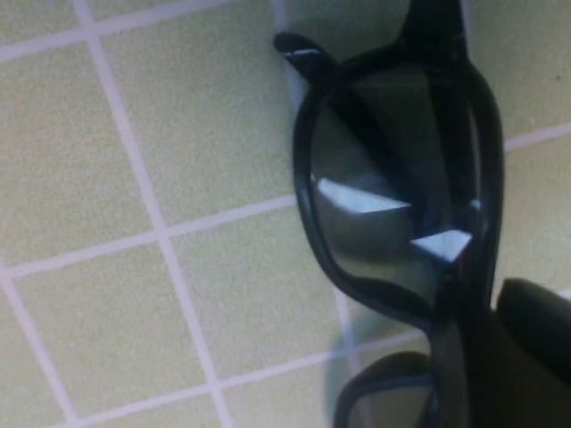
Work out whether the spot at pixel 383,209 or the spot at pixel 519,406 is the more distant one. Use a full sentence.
Between the spot at pixel 383,209 and the spot at pixel 519,406, the one lying at greater depth is the spot at pixel 383,209.
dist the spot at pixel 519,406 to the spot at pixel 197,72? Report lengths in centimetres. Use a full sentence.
The straight-line distance between the spot at pixel 519,406 and the spot at pixel 197,72 is 9.5 centimeters.
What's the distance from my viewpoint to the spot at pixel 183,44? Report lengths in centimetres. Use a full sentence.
The distance from the camera to the spot at pixel 183,44 is 12.3 centimeters.
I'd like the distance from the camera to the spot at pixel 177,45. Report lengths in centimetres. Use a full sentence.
The estimated depth of the spot at pixel 177,45 from the camera is 12.3 centimeters.
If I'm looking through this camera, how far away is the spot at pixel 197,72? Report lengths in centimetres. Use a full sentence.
The spot at pixel 197,72 is at a depth of 12.5 centimeters.
